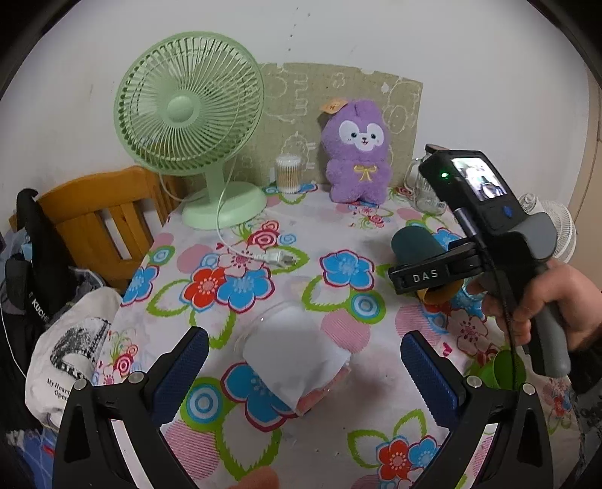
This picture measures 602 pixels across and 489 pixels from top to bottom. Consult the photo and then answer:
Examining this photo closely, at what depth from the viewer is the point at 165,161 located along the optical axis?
0.259 m

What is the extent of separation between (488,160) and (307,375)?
24.9 cm

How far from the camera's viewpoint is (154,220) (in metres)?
0.521

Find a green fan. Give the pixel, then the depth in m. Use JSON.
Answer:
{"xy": [192, 117], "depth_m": 0.220}

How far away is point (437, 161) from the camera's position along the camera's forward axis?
0.145 metres

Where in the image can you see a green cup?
[508, 369]

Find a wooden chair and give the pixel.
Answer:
(102, 214)

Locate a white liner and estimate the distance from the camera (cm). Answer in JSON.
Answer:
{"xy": [297, 357], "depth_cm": 15.1}

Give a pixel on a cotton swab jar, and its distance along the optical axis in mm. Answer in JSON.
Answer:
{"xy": [288, 173], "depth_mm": 448}

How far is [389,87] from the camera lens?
37.4 centimetres

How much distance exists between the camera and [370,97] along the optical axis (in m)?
0.391

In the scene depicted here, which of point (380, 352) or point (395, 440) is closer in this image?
point (395, 440)

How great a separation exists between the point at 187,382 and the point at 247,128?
1.019 ft

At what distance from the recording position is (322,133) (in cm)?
41.2

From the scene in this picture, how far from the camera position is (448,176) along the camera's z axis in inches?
5.51

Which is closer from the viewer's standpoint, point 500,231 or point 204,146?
point 500,231

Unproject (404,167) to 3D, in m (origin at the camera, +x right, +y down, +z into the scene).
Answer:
(0.253, -0.238, 0.504)

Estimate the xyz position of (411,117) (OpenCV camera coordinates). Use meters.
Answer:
(0.252, -0.338, 0.421)

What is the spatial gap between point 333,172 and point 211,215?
240 millimetres

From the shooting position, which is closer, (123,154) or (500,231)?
(500,231)

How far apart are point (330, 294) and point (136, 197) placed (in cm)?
50.7

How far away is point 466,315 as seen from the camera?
241 millimetres
